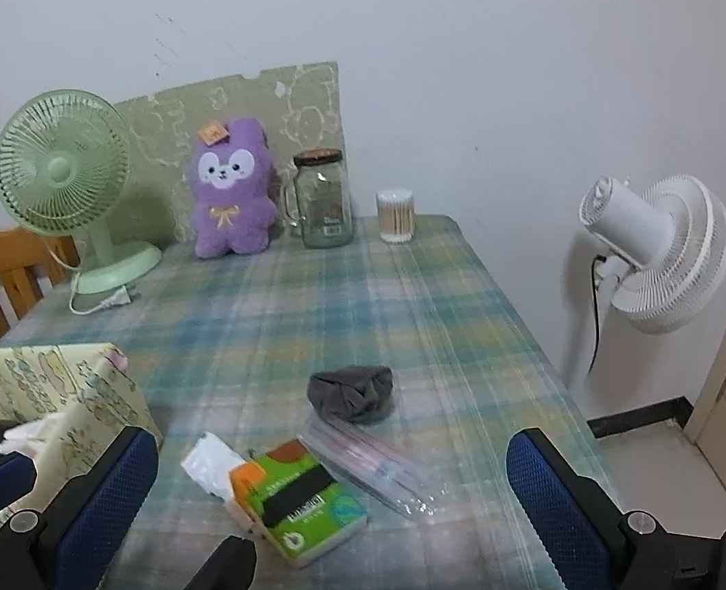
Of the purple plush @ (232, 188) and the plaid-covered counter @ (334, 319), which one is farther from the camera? purple plush
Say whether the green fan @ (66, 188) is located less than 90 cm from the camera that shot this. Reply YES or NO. YES
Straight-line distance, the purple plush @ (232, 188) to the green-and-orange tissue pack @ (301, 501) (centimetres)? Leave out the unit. 49.7
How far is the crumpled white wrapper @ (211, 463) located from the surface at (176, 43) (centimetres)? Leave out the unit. 64.9
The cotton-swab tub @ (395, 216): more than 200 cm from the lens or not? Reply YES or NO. NO
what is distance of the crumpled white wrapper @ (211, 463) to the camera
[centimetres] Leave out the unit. 26.2
